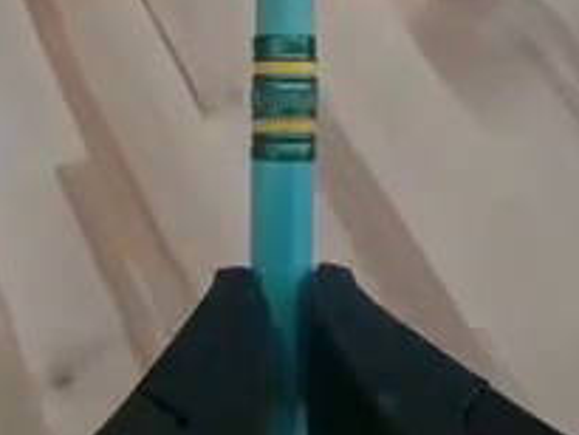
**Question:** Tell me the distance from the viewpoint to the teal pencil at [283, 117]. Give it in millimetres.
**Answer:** It's about 103 millimetres away.

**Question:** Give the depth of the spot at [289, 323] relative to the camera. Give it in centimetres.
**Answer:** The depth is 10.0 centimetres.

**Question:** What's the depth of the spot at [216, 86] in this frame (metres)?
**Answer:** Estimated at 0.341 metres.

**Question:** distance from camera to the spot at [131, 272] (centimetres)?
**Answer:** The spot at [131, 272] sits about 29.9 centimetres away.

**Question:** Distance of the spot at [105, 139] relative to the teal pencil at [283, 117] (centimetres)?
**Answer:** Looks like 23.3 centimetres.

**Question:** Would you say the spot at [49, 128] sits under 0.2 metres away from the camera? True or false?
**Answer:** false

